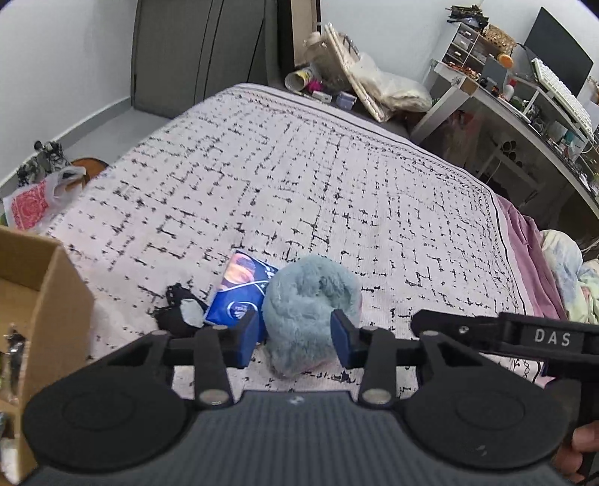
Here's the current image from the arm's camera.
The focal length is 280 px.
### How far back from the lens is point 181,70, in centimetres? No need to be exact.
around 108 centimetres

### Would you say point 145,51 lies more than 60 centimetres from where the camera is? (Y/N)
Y

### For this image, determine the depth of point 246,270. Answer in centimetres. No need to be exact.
around 24 centimetres

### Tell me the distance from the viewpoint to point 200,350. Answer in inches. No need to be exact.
around 3 inches

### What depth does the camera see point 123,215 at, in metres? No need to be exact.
around 0.26 metres

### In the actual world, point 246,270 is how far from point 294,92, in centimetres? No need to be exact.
around 68 centimetres

